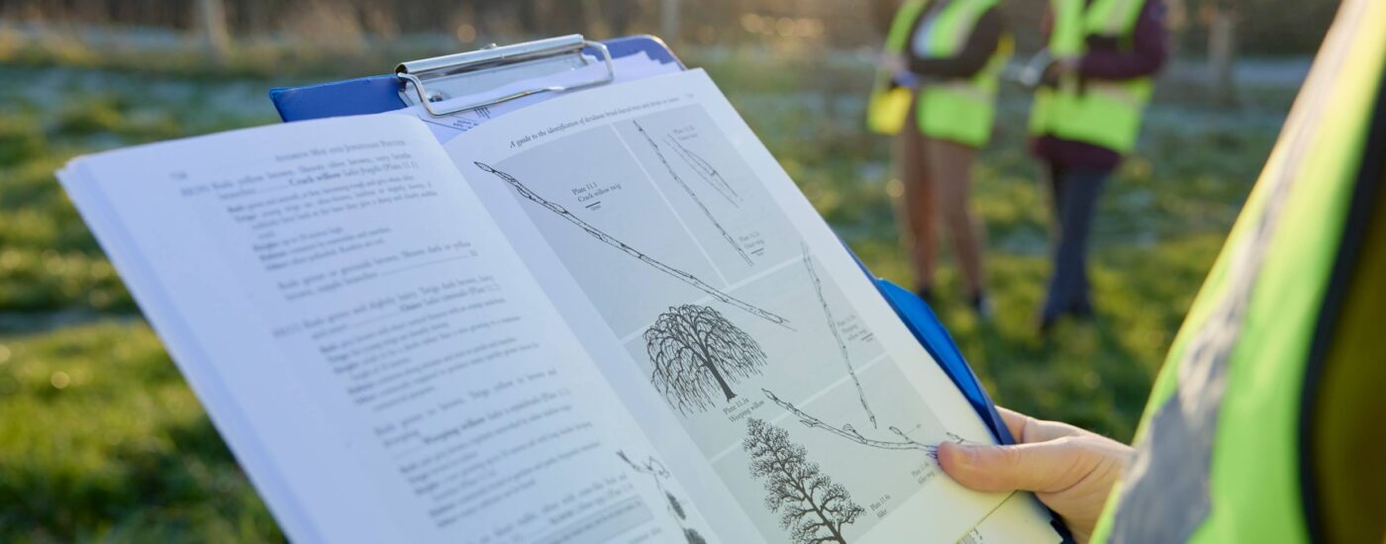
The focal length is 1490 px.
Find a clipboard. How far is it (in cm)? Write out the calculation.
Location: (568, 57)
Edge pixels: (274, 90), (1062, 533)
Size in pixels = √((1062 − 274)² + (533 − 90)²) = 904 px
True size ≈ 37.9 cm
Distance from the camera = focal length × true size / size in pixels = 1490 × 37.9 / 904 = 62.5 cm
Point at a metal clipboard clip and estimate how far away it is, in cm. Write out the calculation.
Location: (498, 71)
Edge pixels: (401, 87), (609, 54)
Size in pixels = √((609 − 401)² + (87 − 54)²) = 211 px
True size ≈ 8.9 cm
Distance from the camera = focal length × true size / size in pixels = 1490 × 8.9 / 211 = 62.8 cm
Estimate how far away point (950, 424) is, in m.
0.637
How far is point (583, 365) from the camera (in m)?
0.538
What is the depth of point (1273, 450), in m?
0.363
